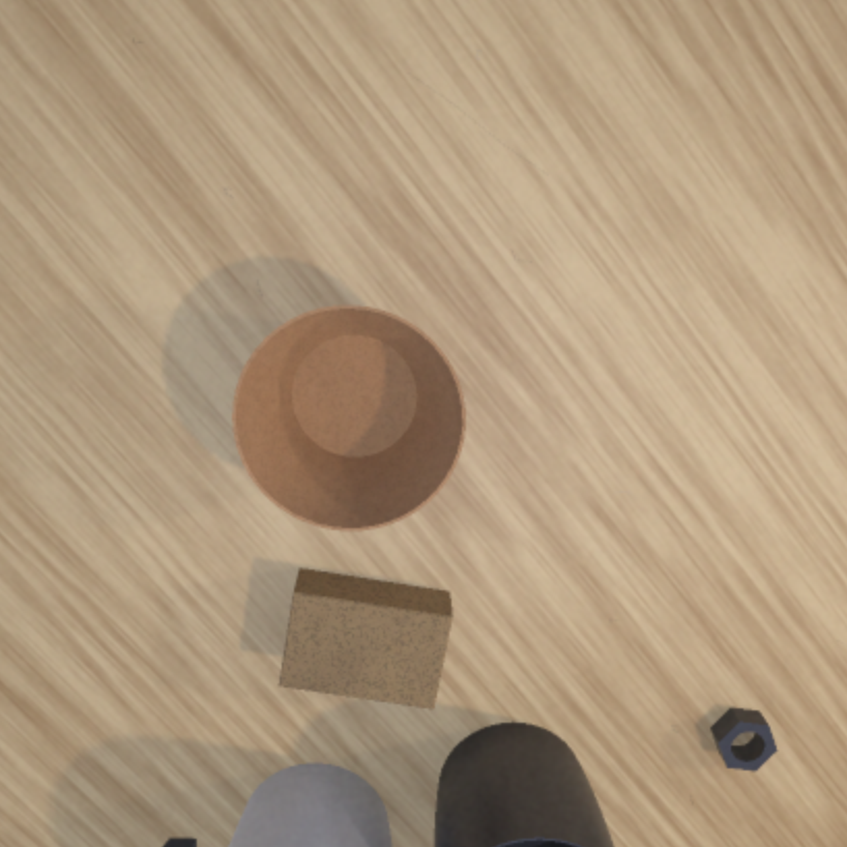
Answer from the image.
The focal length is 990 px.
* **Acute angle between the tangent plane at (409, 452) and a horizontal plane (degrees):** 66°
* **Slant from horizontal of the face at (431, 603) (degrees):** 89°
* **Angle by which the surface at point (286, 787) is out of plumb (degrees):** 6°
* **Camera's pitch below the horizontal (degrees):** 75°
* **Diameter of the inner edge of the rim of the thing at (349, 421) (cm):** 9.1 cm
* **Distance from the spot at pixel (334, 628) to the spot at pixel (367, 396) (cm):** 10.4 cm
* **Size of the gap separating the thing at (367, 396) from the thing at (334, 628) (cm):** 4.2 cm
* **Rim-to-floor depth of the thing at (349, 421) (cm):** 4.4 cm
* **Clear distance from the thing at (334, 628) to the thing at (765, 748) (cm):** 14.1 cm
